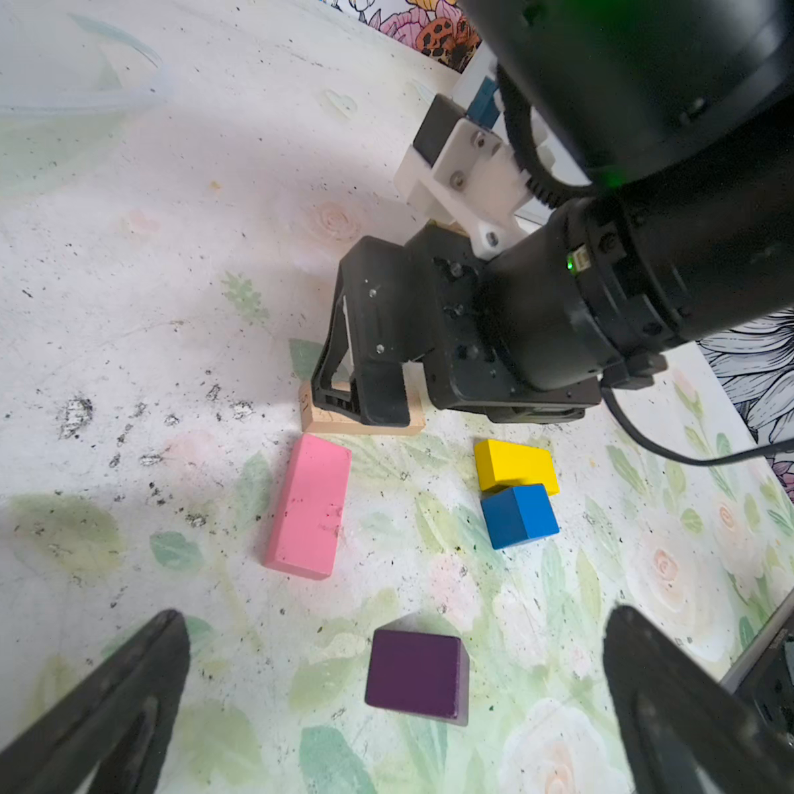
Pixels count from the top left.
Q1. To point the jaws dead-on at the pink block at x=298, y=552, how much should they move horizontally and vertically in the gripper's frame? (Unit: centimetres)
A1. Move the gripper 4.3 centimetres left and 6.5 centimetres down.

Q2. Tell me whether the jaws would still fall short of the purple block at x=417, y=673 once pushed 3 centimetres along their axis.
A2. yes

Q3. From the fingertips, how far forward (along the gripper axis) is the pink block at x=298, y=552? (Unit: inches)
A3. Approx. 3.4 inches.

